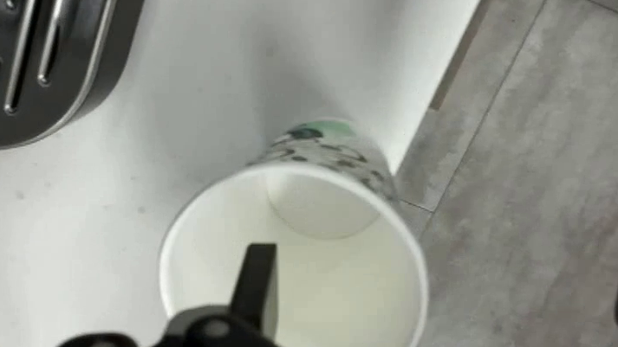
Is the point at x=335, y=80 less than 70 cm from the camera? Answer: yes
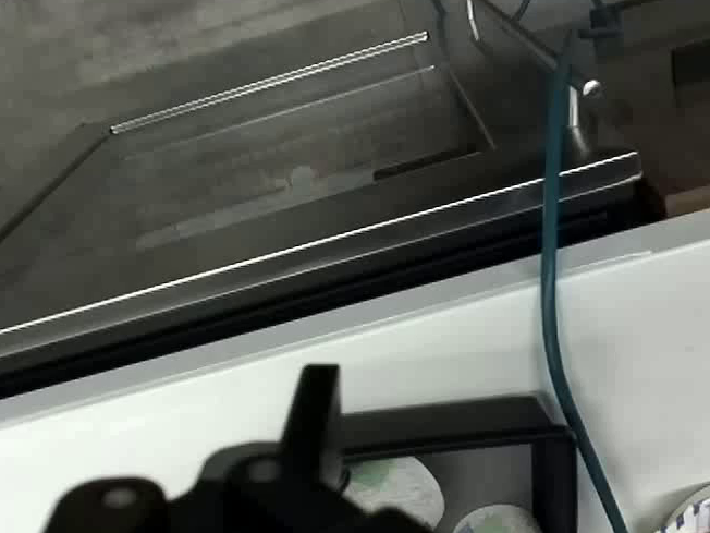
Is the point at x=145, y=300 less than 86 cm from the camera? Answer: yes
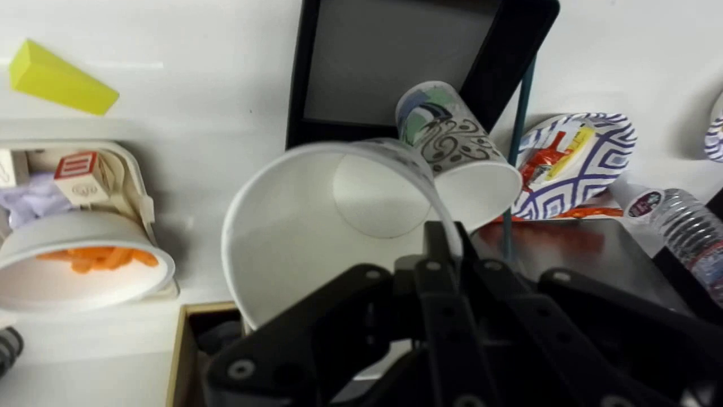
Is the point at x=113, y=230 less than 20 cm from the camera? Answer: no
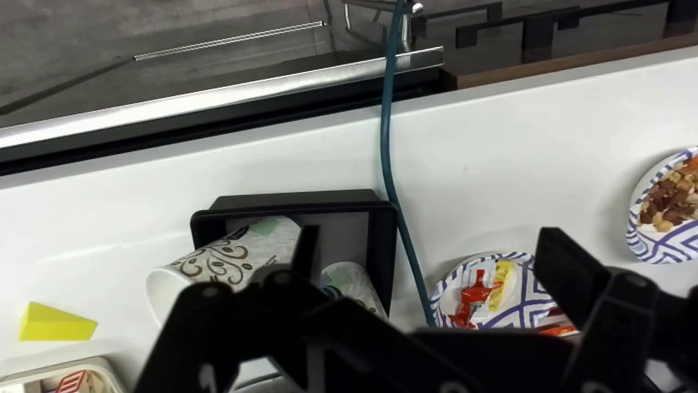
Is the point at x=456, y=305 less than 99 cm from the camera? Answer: yes
